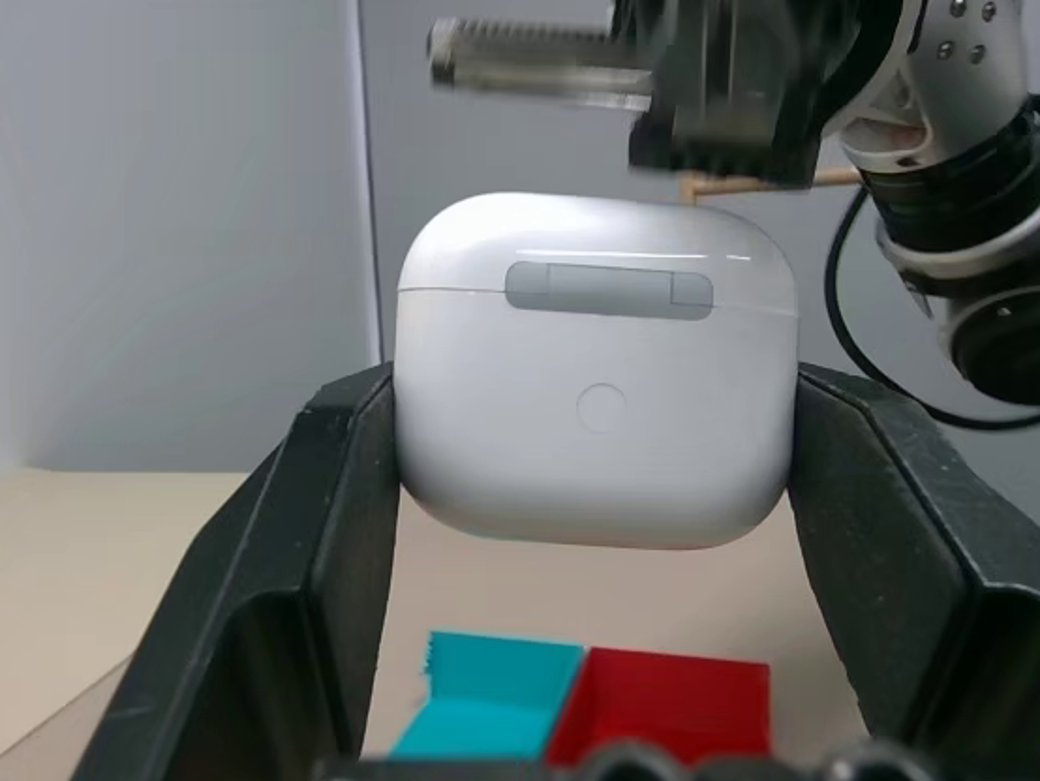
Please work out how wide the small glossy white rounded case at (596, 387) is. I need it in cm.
It measures about 5.0 cm.
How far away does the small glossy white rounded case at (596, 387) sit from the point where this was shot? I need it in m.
About 0.090 m.
